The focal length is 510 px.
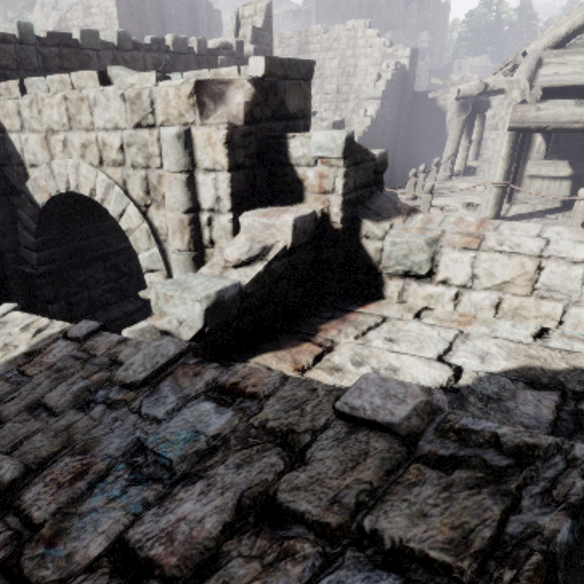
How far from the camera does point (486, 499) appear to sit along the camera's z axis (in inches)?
50.2

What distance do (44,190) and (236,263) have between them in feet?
14.4

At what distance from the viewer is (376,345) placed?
5.77 meters

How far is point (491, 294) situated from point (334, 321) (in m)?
1.88

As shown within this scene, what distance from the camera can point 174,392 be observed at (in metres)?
2.22

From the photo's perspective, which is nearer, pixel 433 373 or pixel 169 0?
pixel 433 373

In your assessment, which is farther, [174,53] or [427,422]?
[174,53]

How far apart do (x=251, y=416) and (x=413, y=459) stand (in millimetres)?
658

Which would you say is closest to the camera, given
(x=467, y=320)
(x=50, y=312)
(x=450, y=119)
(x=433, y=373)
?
(x=433, y=373)

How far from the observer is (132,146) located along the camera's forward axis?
23.7 ft

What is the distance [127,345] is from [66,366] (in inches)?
15.6

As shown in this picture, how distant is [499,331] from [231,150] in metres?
3.82

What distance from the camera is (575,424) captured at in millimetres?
4288

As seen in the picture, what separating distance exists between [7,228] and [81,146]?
272cm

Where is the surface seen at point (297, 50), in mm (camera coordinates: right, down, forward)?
(124, -13330, 31513)

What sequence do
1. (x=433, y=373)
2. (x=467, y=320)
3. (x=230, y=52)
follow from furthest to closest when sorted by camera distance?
(x=230, y=52)
(x=467, y=320)
(x=433, y=373)

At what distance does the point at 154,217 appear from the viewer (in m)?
7.40

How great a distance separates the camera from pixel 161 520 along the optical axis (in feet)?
4.99

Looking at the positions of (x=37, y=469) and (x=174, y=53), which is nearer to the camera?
(x=37, y=469)

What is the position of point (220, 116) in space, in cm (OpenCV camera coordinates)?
(-90, -208, 655)

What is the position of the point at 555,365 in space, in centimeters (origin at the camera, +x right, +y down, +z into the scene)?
(260, 76, 531)

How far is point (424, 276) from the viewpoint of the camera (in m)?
6.73

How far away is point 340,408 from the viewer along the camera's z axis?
1.71m
